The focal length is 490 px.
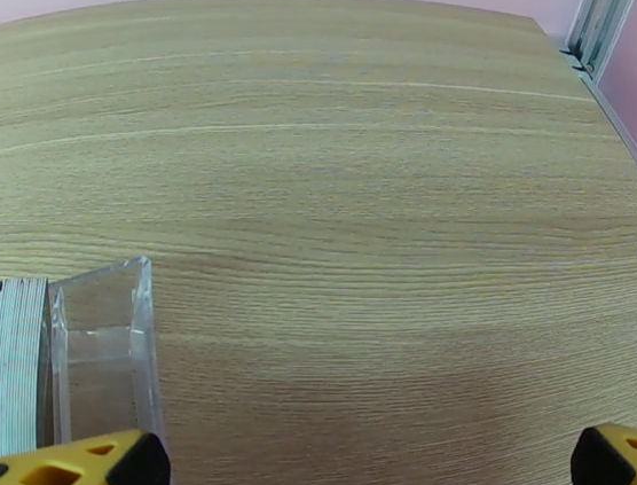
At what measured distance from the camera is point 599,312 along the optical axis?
0.205 meters

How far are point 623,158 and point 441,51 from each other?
0.523 feet

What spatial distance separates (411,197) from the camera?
245mm

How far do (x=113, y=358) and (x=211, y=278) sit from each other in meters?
0.057

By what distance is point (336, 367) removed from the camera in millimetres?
186

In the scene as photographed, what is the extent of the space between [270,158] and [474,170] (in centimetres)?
11.3

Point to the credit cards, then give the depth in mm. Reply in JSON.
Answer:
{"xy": [13, 368], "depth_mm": 111}

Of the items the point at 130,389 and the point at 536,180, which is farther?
the point at 536,180

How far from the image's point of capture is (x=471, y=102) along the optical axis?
30.2 centimetres

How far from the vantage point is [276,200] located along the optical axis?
23.8 cm

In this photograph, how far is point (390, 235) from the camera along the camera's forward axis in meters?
0.228

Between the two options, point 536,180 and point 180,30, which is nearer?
point 536,180

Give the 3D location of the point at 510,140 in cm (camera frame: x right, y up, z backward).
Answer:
(11.9, 6.3, -28.0)

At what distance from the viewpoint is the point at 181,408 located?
0.562 feet

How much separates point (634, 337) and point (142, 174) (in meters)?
0.267

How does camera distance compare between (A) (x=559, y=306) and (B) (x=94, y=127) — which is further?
(B) (x=94, y=127)

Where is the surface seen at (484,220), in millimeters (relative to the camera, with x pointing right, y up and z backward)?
(85, 11, -238)

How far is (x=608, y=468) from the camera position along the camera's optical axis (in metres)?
0.072
